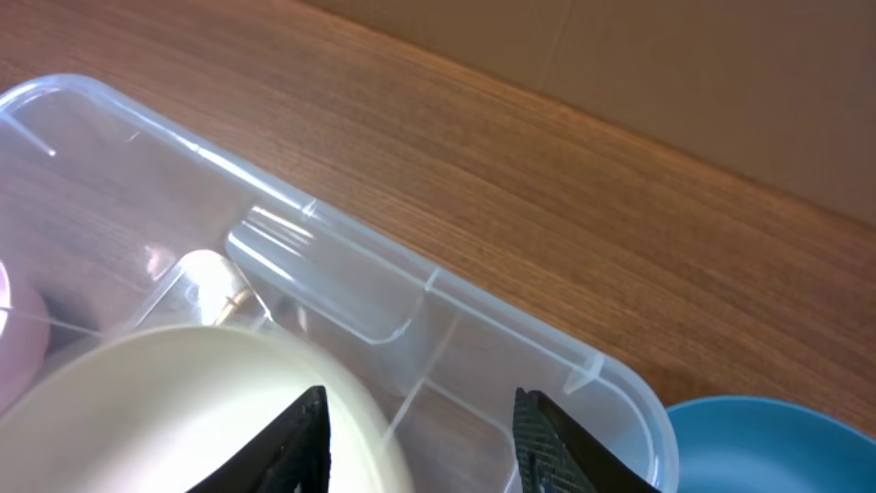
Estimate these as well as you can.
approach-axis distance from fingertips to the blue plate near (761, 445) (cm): 11
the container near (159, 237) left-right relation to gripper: left
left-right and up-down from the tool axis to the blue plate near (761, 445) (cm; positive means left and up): [-18, -13]
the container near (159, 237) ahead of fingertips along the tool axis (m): 0.20
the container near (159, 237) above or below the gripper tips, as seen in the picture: above
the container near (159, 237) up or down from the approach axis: down
